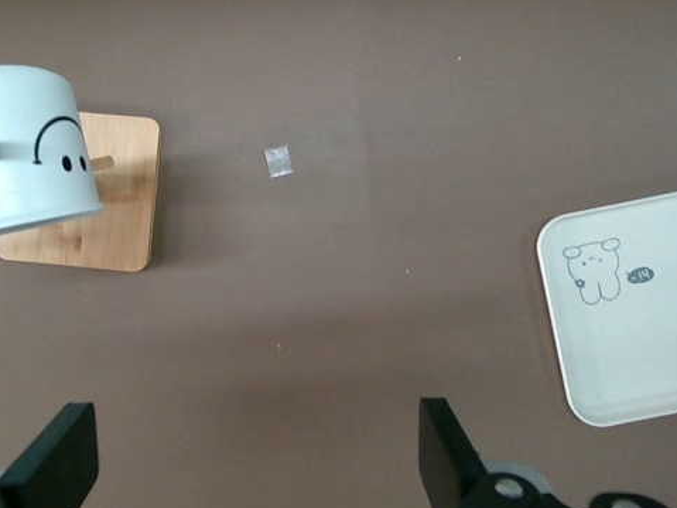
the cup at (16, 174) from fingertips, gripper axes - left by 14.0 centimeters, then up by 6.7 centimeters, then forward by 13.4 centimeters
the wooden block at (110, 241) left/right from fingers - left by 18.3 centimeters
fingertip distance (the small pale scrap) - 42.6 centimeters
